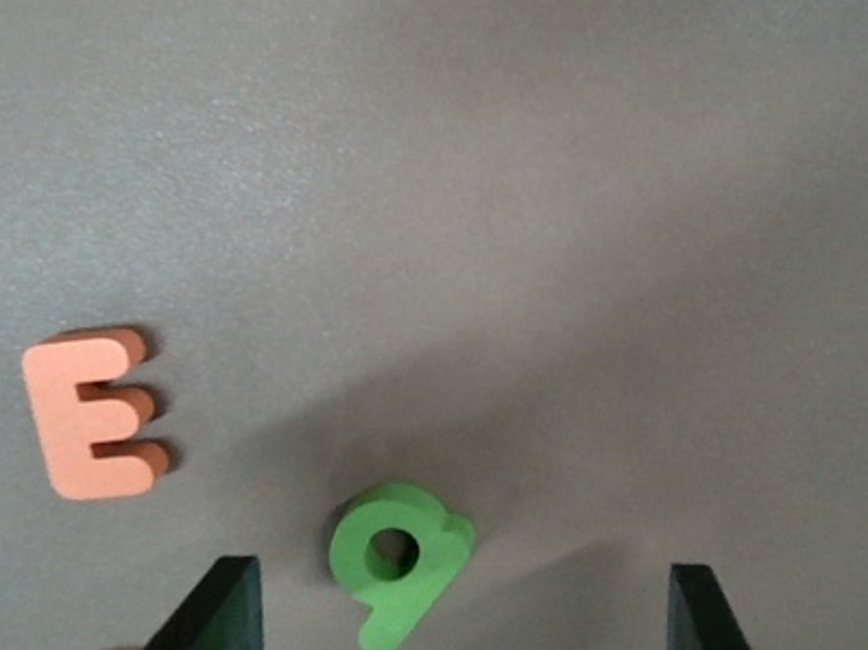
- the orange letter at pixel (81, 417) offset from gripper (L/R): left 0.071 m
